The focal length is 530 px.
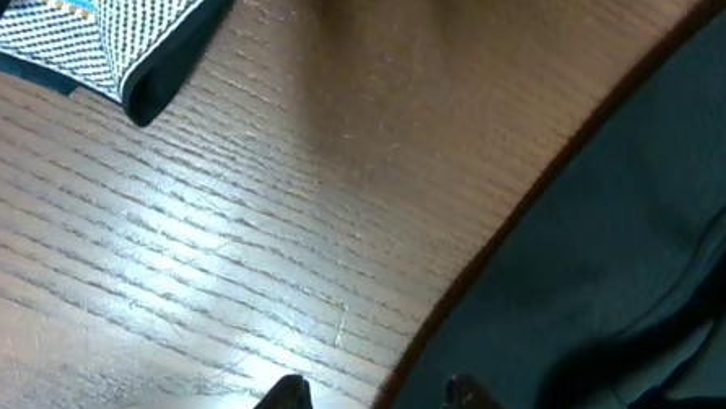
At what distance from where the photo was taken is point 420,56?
0.532 feet

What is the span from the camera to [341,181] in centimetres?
17.1

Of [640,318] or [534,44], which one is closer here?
[534,44]

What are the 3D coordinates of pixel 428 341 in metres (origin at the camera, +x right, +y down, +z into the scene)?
(0.024, 0.050, 0.192)

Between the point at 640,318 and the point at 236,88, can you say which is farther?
the point at 640,318

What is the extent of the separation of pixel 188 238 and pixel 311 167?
0.151ft

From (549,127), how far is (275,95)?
8.9 cm

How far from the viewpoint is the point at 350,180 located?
171mm

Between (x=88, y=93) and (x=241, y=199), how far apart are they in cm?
5.3

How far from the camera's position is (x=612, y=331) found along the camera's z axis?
0.627 ft

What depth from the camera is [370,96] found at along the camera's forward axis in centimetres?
16.4

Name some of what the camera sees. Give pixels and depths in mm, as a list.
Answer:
- shirt (700,214): 180 mm

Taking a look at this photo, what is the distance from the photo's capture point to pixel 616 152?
0.567 ft

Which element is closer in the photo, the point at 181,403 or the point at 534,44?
the point at 534,44

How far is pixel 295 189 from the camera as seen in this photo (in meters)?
0.170

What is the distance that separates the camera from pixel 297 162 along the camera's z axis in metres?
0.168

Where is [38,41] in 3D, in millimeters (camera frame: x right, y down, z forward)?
(-81, -41, 135)

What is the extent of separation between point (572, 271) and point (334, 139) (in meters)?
0.095
